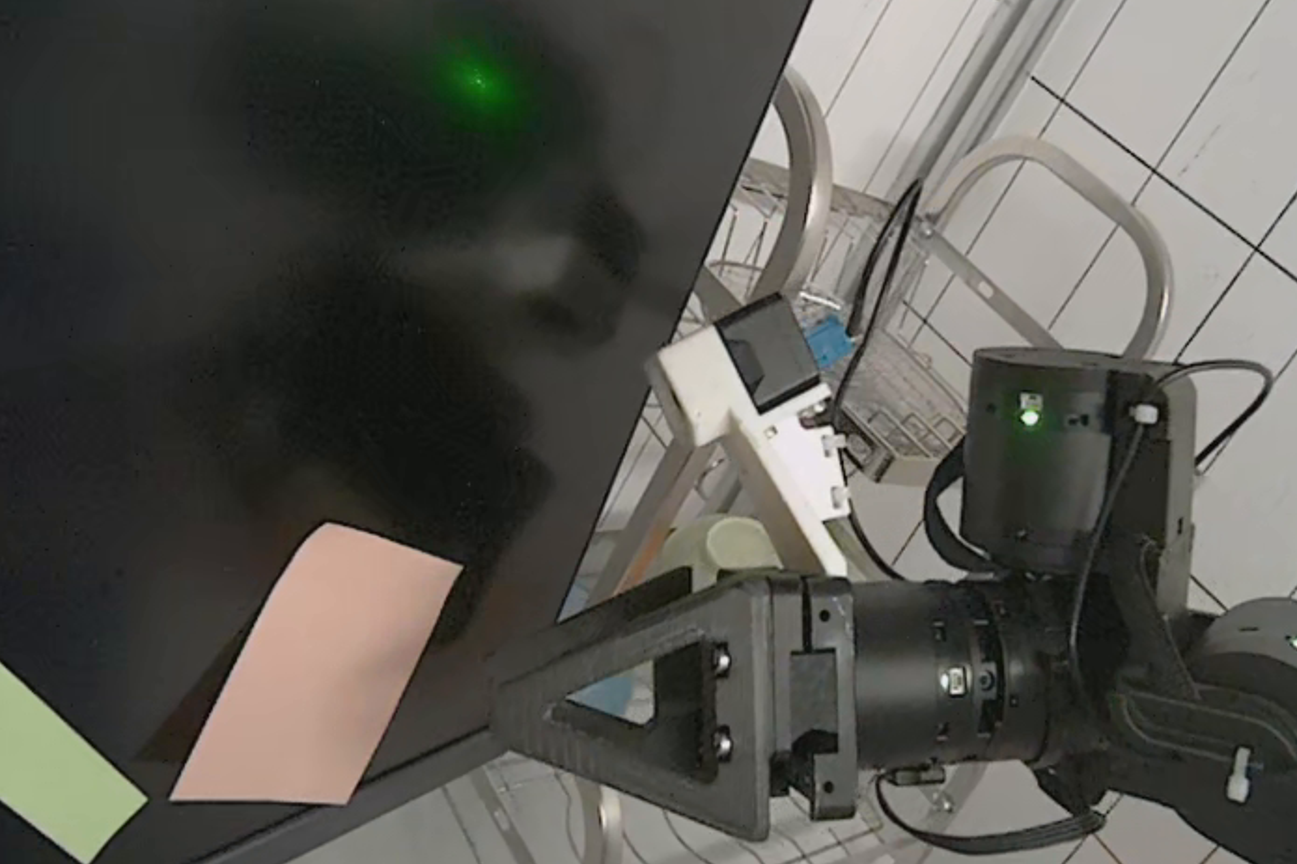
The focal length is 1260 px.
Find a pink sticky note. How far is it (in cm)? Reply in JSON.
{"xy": [310, 698], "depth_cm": 35.2}
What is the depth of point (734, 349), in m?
0.34
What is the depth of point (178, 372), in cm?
26.0
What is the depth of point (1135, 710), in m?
0.34
